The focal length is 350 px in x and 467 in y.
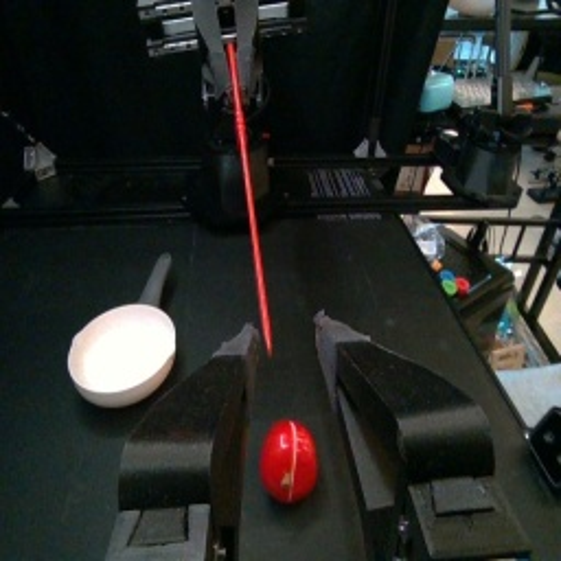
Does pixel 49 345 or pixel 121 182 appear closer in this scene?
pixel 49 345

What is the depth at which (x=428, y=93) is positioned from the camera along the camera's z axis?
83.4 centimetres

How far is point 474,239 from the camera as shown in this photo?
934mm

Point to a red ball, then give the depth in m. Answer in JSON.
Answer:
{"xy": [288, 459], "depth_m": 0.296}

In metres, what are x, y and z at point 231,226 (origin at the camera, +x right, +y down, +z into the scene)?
(-0.091, -0.077, 0.618)

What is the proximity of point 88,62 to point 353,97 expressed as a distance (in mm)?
567

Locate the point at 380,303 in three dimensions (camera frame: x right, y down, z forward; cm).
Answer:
(14.3, 2.2, 50.1)

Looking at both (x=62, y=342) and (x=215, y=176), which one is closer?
(x=62, y=342)

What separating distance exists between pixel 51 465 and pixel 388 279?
1.527 ft

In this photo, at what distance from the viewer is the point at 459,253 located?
0.916m

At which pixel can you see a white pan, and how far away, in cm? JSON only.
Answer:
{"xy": [123, 351], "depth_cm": 42.2}

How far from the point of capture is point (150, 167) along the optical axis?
0.762 metres

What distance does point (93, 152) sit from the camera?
76.0cm

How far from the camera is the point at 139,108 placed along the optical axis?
736mm

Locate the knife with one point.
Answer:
[250, 211]

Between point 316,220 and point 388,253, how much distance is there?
0.141 meters

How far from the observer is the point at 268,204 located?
643 mm

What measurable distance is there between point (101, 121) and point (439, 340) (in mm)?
733

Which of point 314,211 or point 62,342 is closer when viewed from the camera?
point 62,342

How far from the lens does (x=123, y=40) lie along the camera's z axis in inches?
26.62
